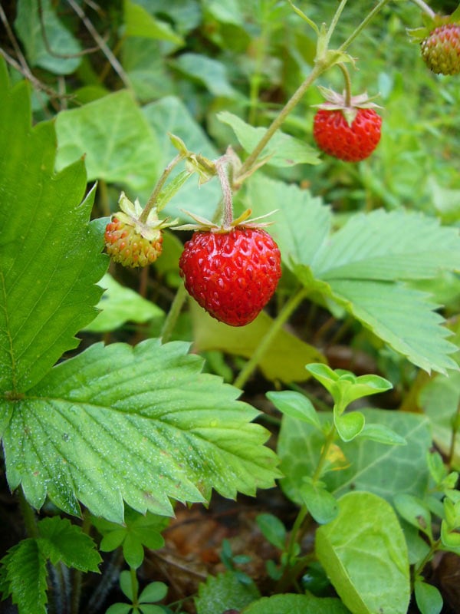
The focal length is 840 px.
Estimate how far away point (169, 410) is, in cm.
11.8
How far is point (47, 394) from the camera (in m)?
0.119
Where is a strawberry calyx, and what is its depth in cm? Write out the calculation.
Position in the image: (223, 226)
Edges: (174, 227), (272, 221)
Size in pixels = sqrt((272 - 174)^2 + (227 - 221)^2) = 98 px
Physical size ≈ 1.4 cm
Depth = focal length * physical size / size in pixels = 840 * 1.4 / 98 = 12.0 cm
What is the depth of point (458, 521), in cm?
12.1
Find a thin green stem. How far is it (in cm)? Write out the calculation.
Position in the image: (280, 119)
Edges: (236, 182), (320, 65)
Size in pixels = sqrt((320 - 236)^2 + (182 - 65)^2) = 144 px
Physical size ≈ 2.1 cm
Depth = focal length * physical size / size in pixels = 840 * 2.1 / 144 = 12.2 cm
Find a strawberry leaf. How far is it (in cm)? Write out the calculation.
Position in the image: (67, 544)
Edges: (38, 523), (98, 569)
Size in pixels = sqrt((98 - 38)^2 + (569 - 523)^2) = 76 px
Physical size ≈ 1.0 cm
Depth = focal length * physical size / size in pixels = 840 * 1.0 / 76 = 11.1 cm
